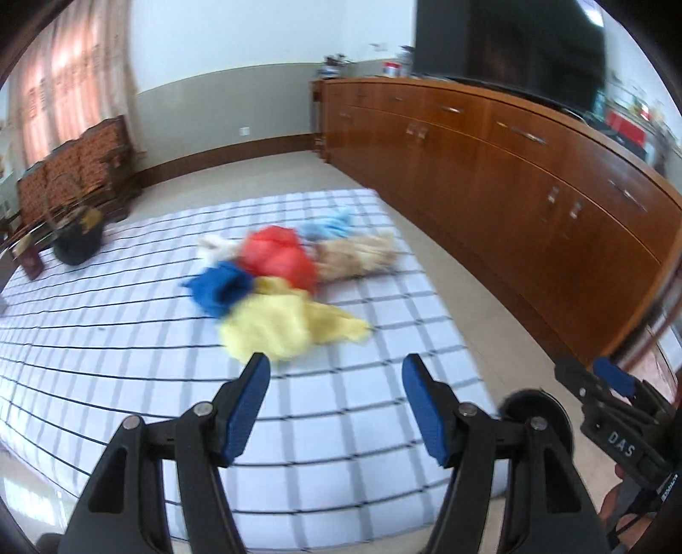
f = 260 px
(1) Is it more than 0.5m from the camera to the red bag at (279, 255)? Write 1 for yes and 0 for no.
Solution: 0
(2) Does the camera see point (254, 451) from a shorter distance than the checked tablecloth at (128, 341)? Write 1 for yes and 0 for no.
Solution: 1
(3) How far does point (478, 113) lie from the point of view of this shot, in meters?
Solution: 0.687m
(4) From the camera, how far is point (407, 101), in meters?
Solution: 0.985m
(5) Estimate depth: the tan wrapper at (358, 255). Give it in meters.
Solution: 0.282m
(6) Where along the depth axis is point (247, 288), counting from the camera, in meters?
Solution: 0.193m
